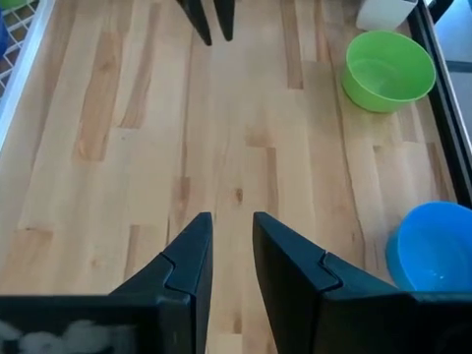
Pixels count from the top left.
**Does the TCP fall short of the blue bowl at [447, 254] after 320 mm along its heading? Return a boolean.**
false

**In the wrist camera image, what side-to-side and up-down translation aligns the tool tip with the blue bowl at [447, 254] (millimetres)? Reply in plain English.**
You'd go 268 mm to the right and 160 mm down.

